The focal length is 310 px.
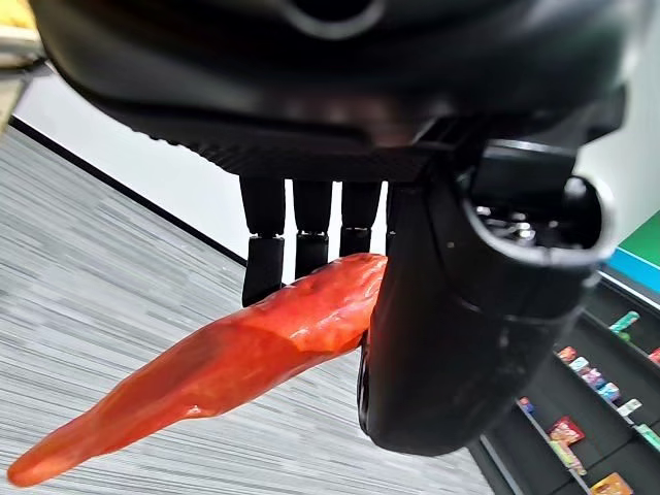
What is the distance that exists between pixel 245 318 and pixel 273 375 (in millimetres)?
23

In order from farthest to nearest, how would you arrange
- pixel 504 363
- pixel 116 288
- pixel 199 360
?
pixel 116 288 → pixel 199 360 → pixel 504 363

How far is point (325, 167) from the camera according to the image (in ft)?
0.25

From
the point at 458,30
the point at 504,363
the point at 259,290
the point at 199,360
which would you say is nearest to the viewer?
the point at 458,30

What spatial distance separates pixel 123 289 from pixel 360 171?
50.71 inches

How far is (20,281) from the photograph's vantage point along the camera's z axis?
33.25 inches

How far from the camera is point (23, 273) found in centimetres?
86.7

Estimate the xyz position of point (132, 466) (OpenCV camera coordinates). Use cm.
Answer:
(-49.9, 47.8, 73.1)

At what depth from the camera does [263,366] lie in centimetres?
10.9

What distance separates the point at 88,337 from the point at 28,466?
1009 mm

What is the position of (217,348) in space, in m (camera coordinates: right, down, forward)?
(-0.044, 0.030, 0.107)

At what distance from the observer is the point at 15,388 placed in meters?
0.67

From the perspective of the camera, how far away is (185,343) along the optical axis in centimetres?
11.1

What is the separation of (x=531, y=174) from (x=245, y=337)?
0.318ft

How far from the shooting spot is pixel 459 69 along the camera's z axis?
0.147 ft

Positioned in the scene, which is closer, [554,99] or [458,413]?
[554,99]

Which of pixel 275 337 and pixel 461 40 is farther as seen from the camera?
pixel 275 337

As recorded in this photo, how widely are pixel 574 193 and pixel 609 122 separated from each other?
0.02 meters

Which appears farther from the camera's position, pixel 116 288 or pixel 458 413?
pixel 116 288

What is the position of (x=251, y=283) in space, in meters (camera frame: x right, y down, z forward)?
(-0.044, 0.010, 0.147)

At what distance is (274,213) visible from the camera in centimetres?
14.1

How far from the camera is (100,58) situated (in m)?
0.04
